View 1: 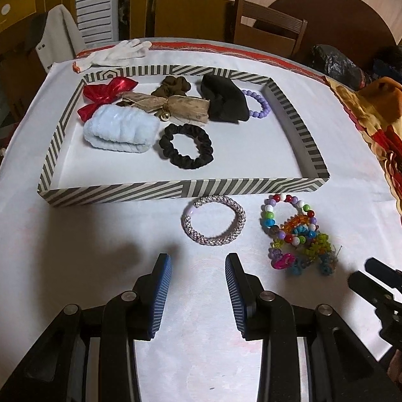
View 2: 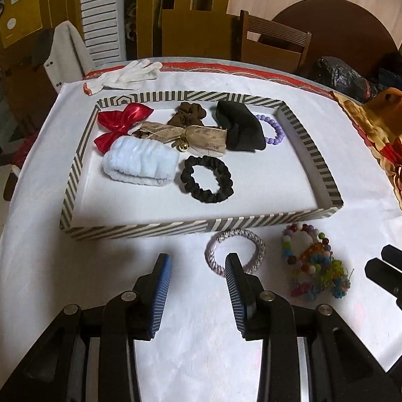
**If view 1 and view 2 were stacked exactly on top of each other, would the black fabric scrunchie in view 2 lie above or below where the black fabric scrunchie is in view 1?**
below

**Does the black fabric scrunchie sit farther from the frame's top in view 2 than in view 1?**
yes

